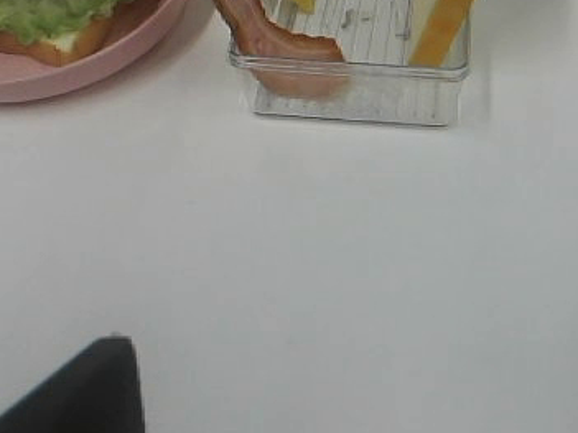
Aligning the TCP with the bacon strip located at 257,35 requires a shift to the left.
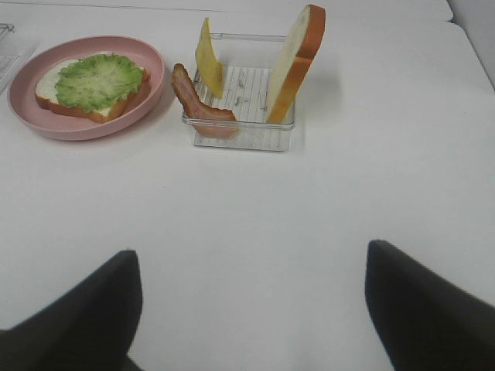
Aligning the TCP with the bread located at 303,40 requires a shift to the right.
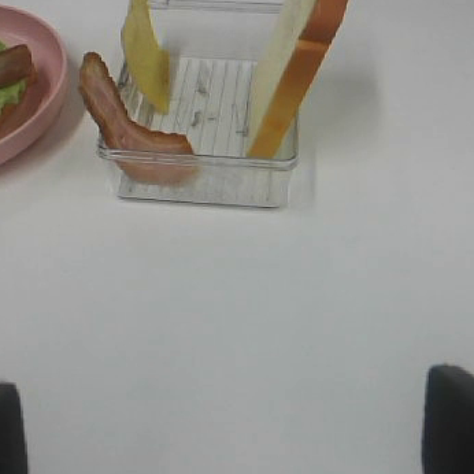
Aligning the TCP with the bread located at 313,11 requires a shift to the right.
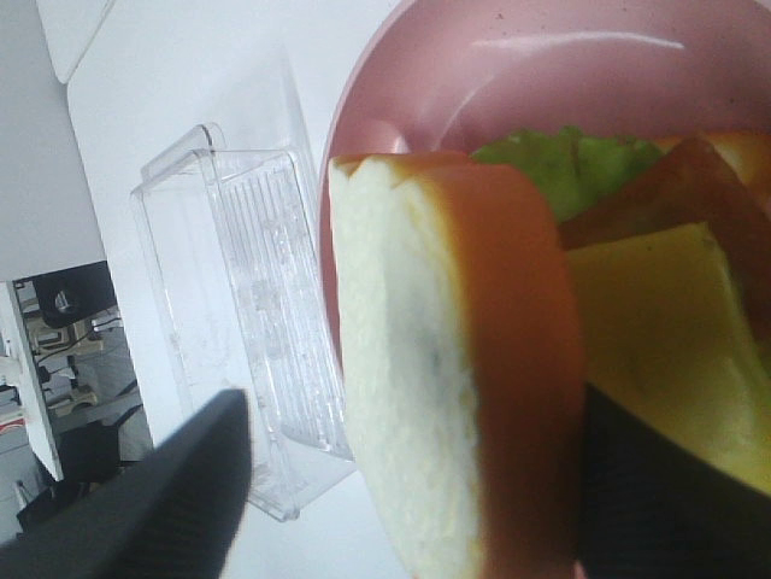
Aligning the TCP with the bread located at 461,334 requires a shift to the right.
